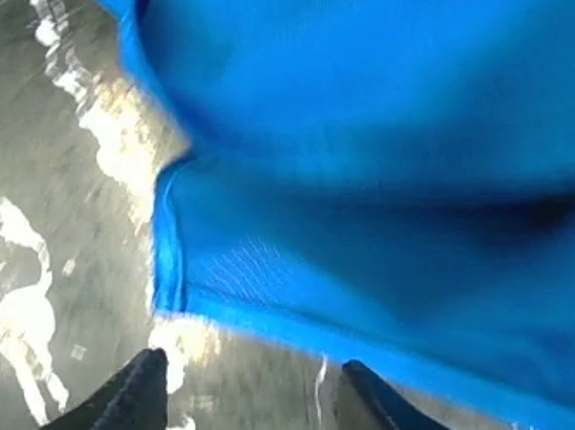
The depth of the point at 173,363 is 19.8 cm.
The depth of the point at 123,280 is 19.0 cm.
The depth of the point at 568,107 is 14.2 cm.
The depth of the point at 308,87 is 14.5 cm.
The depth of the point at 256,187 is 16.2 cm.
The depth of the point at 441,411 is 19.4 cm.
